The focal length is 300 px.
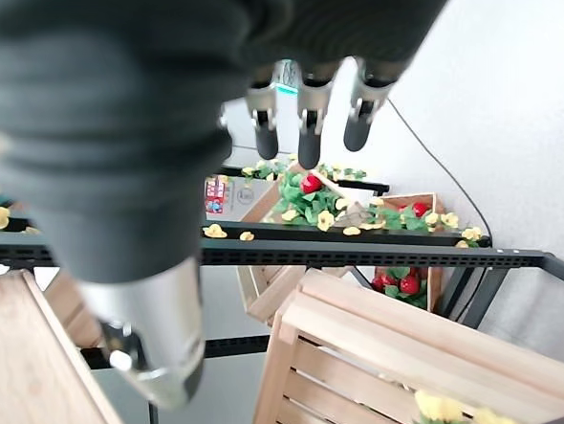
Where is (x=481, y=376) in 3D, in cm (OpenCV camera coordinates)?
(25.9, 21.4, 39.4)

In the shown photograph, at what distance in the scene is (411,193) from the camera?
3.668 feet

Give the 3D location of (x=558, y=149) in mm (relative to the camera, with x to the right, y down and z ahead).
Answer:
(680, -152, 781)

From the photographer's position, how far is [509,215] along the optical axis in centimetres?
87.1

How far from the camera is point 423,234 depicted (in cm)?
85.1

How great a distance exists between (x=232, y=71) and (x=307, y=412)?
28.78 inches

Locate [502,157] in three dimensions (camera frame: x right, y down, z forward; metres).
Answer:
(0.632, -0.155, 0.911)

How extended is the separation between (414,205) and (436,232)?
26.7cm

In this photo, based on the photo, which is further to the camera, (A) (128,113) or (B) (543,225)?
(B) (543,225)

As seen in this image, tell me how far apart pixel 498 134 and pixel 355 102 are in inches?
38.82

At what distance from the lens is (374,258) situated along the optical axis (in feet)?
2.016

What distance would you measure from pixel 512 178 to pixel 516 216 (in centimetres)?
10.8

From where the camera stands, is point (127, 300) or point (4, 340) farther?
point (4, 340)

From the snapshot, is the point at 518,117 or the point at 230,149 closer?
the point at 230,149

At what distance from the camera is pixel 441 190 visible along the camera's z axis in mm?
1100

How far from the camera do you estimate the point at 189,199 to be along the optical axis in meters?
0.071

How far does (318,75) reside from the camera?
135 millimetres

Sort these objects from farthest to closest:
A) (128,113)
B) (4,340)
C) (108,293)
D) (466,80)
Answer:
(466,80)
(4,340)
(108,293)
(128,113)

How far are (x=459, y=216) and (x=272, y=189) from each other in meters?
0.634

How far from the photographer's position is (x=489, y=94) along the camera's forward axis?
978mm

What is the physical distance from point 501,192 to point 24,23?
3.553ft

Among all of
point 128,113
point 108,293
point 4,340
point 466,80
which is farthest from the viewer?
point 466,80

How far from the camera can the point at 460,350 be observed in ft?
1.430
